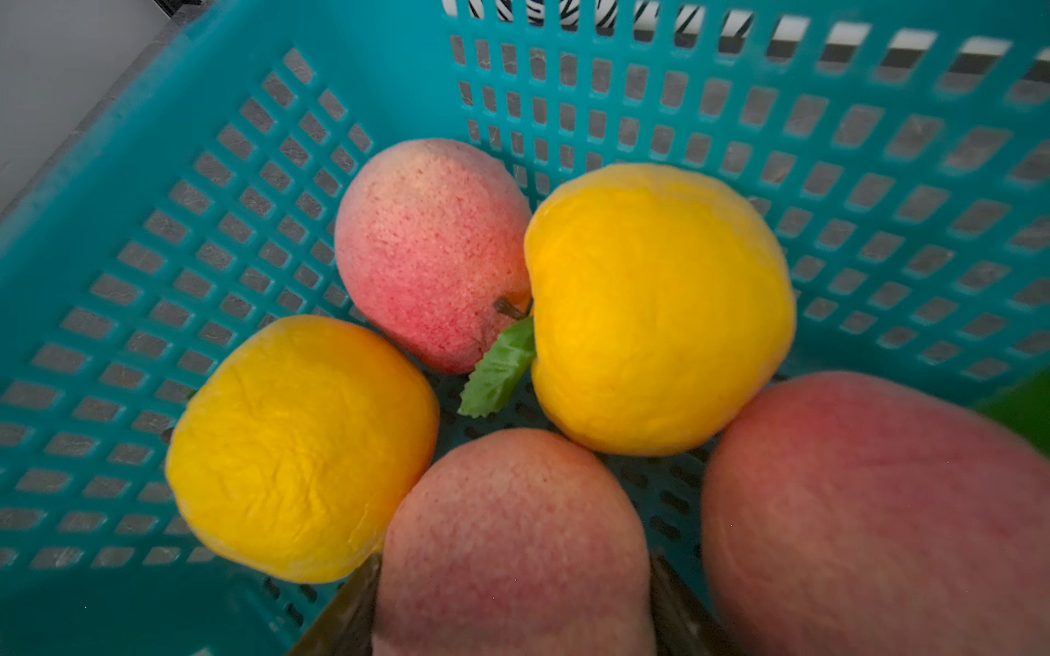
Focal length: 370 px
> Estimate depth: the pink-red fuzzy toy peach seen at (432, 222). [inches]
About 4.2 in
> What width must the gripper clear to close on the pink-red fuzzy toy peach seen at (432, 222), in inches?
About 2.2 in
> Tell me the distance from the camera to the teal basket. [inches]
About 3.4 in
> Find the distance between the green leaf seen at (497, 374) and the camera. [inches]
About 4.2 in
